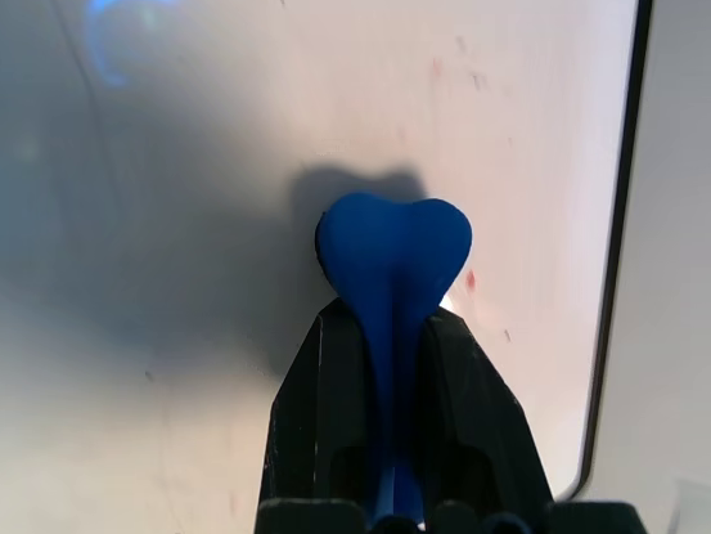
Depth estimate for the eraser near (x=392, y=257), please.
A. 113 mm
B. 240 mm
A.
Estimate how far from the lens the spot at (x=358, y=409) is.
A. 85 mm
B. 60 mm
A.
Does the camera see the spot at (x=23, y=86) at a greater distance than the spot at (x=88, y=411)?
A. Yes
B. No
B.
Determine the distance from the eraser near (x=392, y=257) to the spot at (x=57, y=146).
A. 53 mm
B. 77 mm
B.
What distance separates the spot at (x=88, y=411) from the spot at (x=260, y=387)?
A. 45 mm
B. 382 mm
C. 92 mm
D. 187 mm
A.
